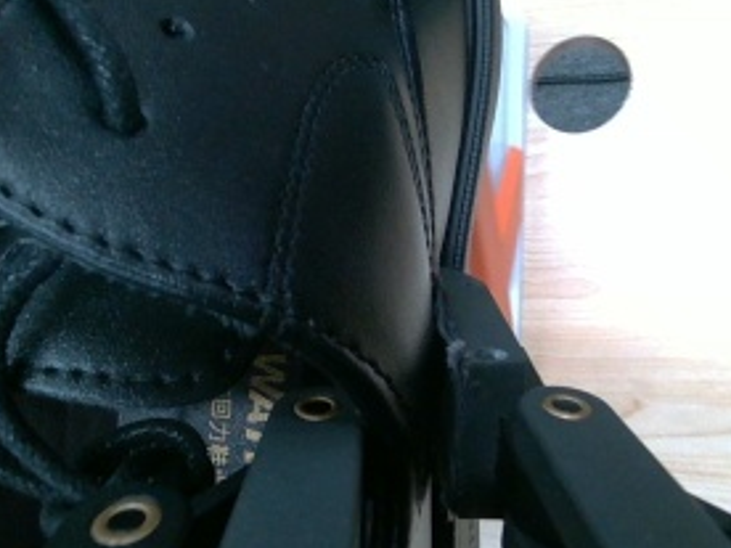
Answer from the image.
1. Tell me the distance from the viewpoint to the spot at (x=160, y=38). Use inches.
That's 3.0 in.
2. How far do you reckon the spot at (x=266, y=287) is from the spot at (x=345, y=197)? Use inches.
Roughly 0.8 in.
3. Please tell me the depth of the spot at (x=59, y=199) as seen from the camera. Use inches.
2.5 in, roughly.
4. How much distance separates the camera from the spot at (x=403, y=165)? Use inches.
Around 3.7 in.
5. What is the distance between the camera and the spot at (x=266, y=287)? Use inches.
2.7 in from the camera.
6. camera to the spot at (x=350, y=348) distance pls
Use inches.
Estimated at 2.9 in.
